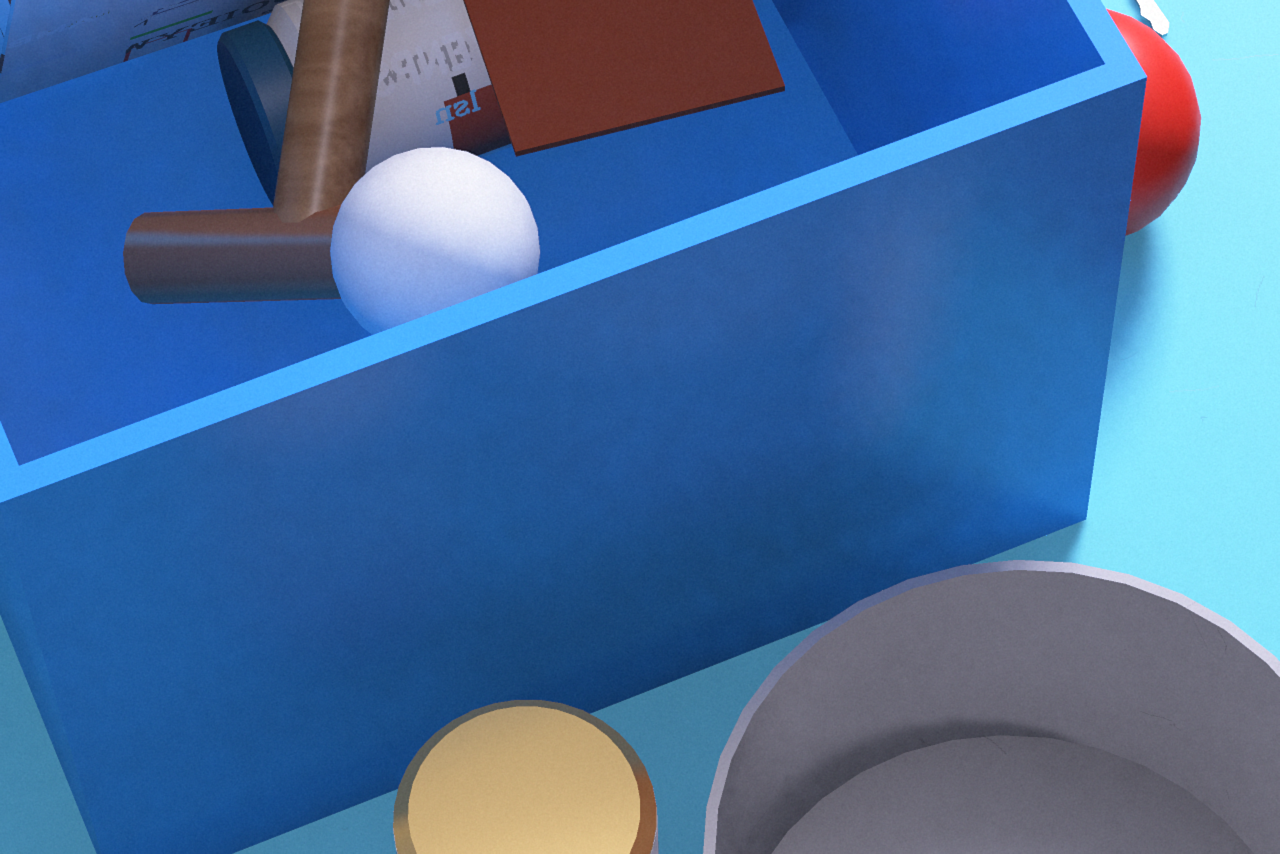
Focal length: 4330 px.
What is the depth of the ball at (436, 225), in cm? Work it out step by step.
True span ≈ 5.4 cm
Endpoints: (332, 264), (521, 194)
Apparent span = √((521 - 332)² + (264 - 194)²) = 202 px
Depth = focal length × true span / apparent span = 4330 × 5.4 / 202 = 115.8 cm
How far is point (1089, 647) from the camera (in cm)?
117.0
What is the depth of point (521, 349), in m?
1.053
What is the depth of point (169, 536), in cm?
105.6
